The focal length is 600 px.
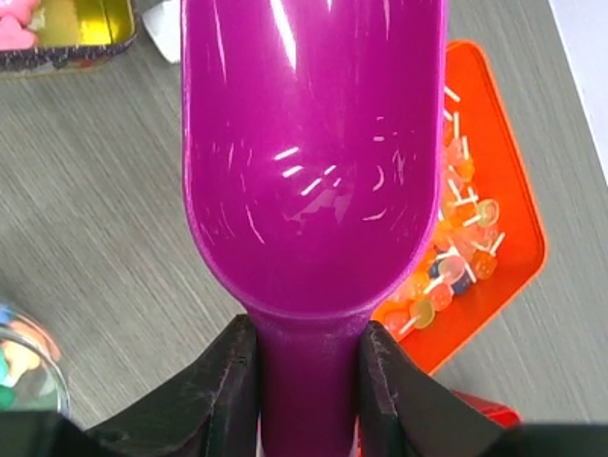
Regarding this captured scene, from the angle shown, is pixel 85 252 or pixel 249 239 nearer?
pixel 249 239

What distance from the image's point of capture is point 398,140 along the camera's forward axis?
13.7 cm

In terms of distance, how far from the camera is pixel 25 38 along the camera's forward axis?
0.29 meters

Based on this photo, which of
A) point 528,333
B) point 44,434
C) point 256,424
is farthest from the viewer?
point 528,333

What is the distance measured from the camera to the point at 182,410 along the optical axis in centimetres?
8.6

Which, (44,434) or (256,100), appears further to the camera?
(256,100)

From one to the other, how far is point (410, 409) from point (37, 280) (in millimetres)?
276

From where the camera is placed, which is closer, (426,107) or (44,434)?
(44,434)

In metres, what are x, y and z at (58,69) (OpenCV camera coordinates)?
(-0.125, -0.081, 0.309)

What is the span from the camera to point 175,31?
12.90 inches

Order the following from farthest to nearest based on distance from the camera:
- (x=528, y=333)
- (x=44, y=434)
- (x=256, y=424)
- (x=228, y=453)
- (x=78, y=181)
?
(x=528, y=333) → (x=78, y=181) → (x=256, y=424) → (x=228, y=453) → (x=44, y=434)

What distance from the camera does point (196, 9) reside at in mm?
133

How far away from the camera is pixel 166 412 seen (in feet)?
0.28

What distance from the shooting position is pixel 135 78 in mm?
343

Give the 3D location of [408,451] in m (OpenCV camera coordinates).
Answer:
(0.012, 0.026, 0.068)

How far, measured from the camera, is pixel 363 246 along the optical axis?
134 millimetres

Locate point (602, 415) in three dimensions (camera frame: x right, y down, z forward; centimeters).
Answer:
(31.0, 19.4, 59.4)

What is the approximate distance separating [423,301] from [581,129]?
10.33 inches

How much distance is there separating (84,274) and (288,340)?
231mm

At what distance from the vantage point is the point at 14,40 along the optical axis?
292mm

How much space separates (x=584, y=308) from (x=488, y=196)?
0.20 metres

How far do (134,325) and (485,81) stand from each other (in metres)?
0.29

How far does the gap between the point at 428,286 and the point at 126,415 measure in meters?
0.38
